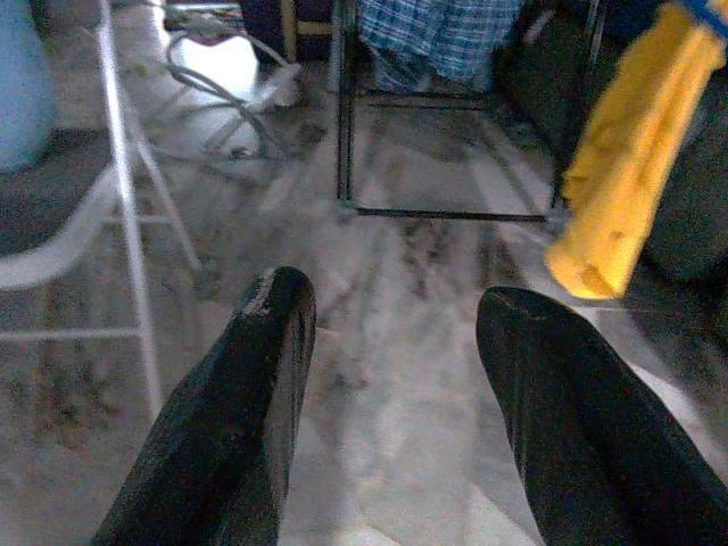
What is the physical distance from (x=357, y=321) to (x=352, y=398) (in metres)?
0.172

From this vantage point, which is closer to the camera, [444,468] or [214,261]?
[444,468]

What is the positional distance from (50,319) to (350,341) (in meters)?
0.583

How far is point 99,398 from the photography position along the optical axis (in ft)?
2.571

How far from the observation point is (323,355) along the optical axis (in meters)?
0.874

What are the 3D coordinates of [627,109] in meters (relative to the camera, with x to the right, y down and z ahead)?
(0.364, -0.228, 0.641)

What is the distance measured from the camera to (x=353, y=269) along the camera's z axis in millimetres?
1038

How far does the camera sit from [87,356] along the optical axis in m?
0.836

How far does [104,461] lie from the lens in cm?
71.1

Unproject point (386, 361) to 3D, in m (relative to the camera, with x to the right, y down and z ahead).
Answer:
(0.036, 0.169, 0.876)

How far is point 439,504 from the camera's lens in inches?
27.77

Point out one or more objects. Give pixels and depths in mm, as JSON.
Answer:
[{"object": "dark rack", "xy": [346, 125], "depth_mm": 1044}]

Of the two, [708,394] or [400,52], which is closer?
[400,52]

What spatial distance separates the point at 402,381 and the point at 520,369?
79.2 centimetres

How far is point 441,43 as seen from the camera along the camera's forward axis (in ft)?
1.820

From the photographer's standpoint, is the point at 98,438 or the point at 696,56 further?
the point at 98,438

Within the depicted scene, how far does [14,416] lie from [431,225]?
0.919 metres

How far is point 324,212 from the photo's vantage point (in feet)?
3.843
